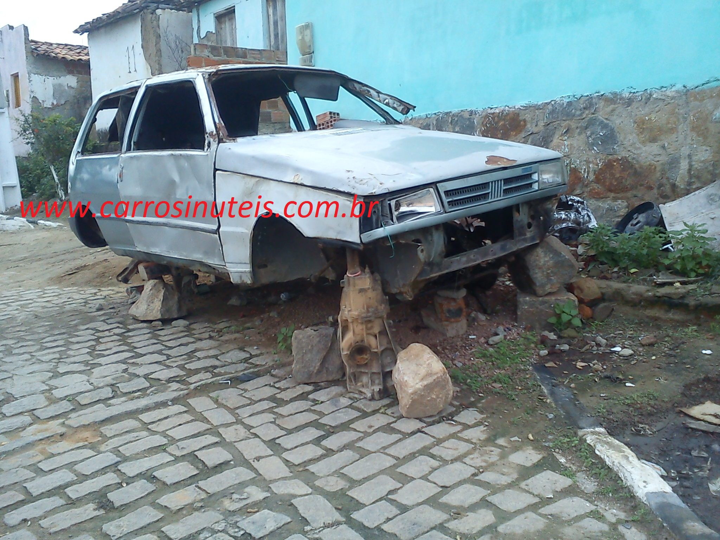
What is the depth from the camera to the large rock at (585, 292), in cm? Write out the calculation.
Edges: (576, 278), (593, 304)
Actual span parallel to the image plane: about 23.1 cm
Span in pixels = sqrt((593 - 576)^2 + (304 - 278)^2) = 31 px
Focal length: about 610 px
Depth = focal length * actual span / span in pixels = 610 * 23.1 / 31 = 454.5 cm
